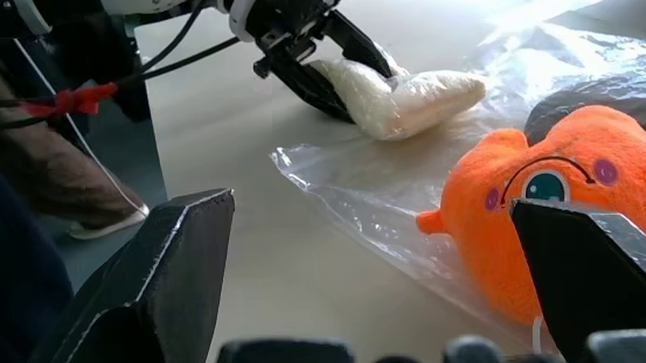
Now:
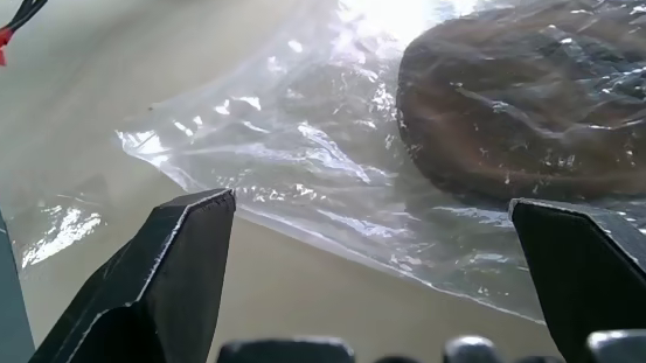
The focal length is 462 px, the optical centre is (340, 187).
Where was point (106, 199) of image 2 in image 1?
[258, 211]
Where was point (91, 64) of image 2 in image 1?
[246, 90]
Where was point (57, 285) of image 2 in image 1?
hidden
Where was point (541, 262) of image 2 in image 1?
on the gripper
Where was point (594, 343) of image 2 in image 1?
on the gripper
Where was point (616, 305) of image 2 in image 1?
on the gripper
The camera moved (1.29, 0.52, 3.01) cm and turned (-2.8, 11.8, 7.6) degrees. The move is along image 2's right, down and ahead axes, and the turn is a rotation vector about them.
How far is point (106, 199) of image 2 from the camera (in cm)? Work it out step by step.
Same point in image 1: (258, 211)
Lens distortion: small
Corrected for the turn = (258, 211) rotated by (2.8, -11.8, -7.6) degrees = (158, 207)
Shift in x = 158 - 106 = 52 px
Pixels from centre = 158 - 340 = -182 px
Depth = (focal length * move right - pixels from centre * move ahead) / shift = (462 * 1.29 - (-182) * 3.01) / 52 = (595.98 - (-547.82)) / 52 = 1143.8 / 52 = 22.0 cm
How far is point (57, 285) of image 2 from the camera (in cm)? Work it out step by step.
Same point in image 1: hidden, so can't triangulate
Depth: about 18.1 cm
